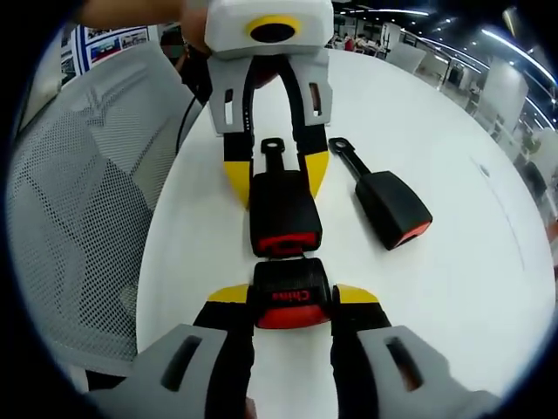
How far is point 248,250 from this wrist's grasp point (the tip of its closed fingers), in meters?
0.049

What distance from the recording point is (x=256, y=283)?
0.112 metres

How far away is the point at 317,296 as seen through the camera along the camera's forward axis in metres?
0.102

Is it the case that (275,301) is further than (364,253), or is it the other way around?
(364,253)

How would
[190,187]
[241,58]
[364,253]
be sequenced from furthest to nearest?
[190,187] → [364,253] → [241,58]

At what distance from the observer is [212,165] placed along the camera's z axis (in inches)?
8.10

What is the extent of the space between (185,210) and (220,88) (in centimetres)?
12.0

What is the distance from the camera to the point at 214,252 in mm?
145

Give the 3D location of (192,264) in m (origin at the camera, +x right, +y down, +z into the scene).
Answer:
(-0.078, 0.046, 0.137)

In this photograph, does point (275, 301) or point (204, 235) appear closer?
point (275, 301)

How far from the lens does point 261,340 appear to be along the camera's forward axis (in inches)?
4.17

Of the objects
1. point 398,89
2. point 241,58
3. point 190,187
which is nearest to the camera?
point 241,58

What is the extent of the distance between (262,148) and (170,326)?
0.204 m

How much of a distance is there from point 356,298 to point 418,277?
9.8 cm

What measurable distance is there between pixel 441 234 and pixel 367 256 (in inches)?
4.48

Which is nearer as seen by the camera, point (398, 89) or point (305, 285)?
point (305, 285)

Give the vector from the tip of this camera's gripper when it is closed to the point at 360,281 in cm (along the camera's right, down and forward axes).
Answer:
(5.7, -0.4, 0.7)

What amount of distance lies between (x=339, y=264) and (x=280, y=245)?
2.15 inches

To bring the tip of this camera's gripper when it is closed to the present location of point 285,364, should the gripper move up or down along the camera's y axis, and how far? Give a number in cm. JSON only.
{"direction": "down", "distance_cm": 4.6}

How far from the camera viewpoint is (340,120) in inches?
10.61

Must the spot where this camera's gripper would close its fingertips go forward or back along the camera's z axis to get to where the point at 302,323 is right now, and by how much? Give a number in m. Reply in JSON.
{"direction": "back", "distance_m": 0.030}

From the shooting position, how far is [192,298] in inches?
4.72

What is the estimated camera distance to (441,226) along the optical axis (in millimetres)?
164

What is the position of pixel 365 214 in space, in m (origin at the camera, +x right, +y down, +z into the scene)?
(0.080, 0.005, 0.170)

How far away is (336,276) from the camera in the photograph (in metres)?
0.136

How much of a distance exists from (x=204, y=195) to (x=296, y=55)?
15.5cm

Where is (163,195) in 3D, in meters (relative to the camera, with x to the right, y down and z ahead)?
(-0.138, -0.016, 0.179)
